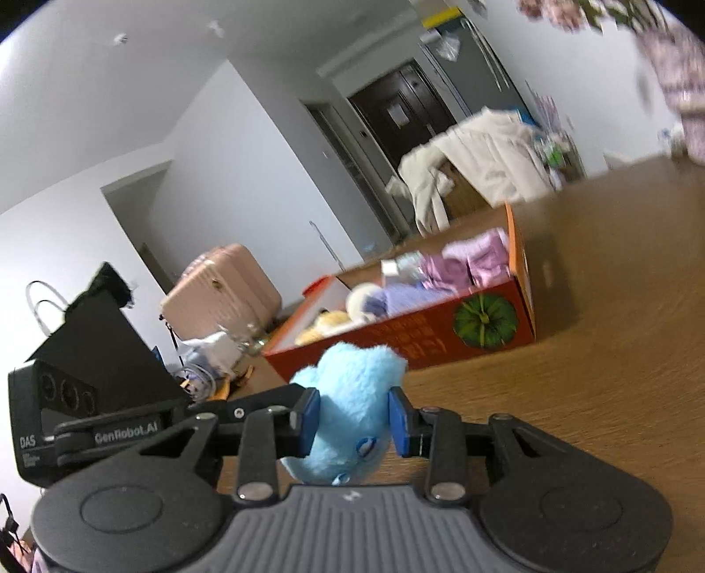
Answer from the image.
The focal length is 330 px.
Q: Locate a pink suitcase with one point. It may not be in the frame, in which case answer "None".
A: x=220, y=291
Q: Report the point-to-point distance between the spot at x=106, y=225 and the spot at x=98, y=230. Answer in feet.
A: 0.3 feet.
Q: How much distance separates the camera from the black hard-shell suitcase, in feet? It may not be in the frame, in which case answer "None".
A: None
